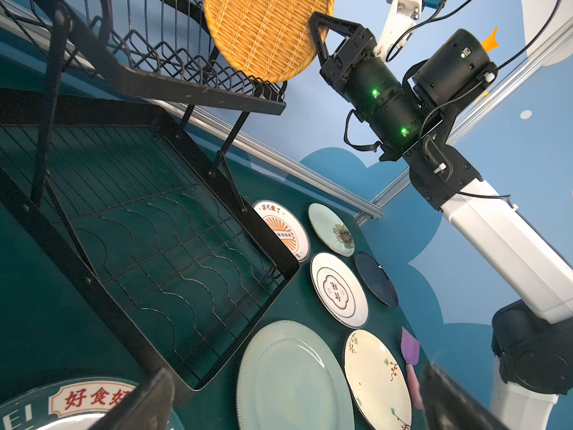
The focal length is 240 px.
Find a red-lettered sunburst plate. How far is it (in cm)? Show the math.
Position in the image: (276, 215)
Endpoints: (263, 200), (309, 253)
Apparent span = √((309 − 263)² + (253 − 200)²) = 70 px
Physical span ≈ 17.1 cm
Distance = focal length × physical span / apparent span = 240 × 17.1 / 70 = 58.6 cm
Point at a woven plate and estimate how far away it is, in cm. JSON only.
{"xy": [259, 24], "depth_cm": 34.1}
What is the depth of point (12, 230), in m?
0.271
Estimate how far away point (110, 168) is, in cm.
38.4
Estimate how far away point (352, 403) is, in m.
0.445
